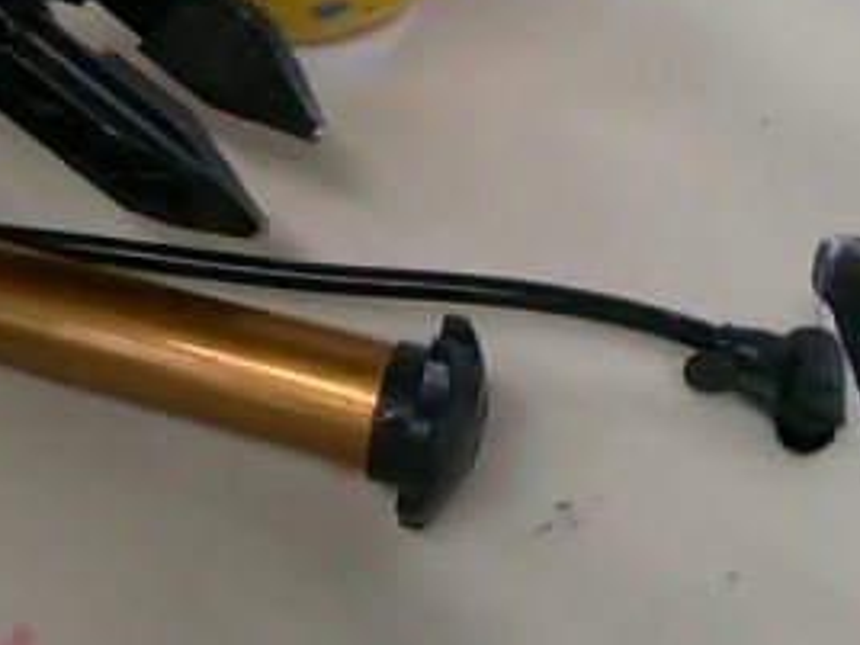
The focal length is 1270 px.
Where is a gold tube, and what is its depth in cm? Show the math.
Location: (287, 380)
Endpoints: (96, 389), (126, 278)
Span in the image = √((126 - 96)² + (389 - 278)²) = 115 px
Physical span ≈ 2.6 cm
Depth = focal length · physical span / span in the image = 1270 · 2.6 / 115 = 28.7 cm
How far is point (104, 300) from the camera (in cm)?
28.2
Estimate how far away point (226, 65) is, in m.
0.311
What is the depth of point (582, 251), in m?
0.341
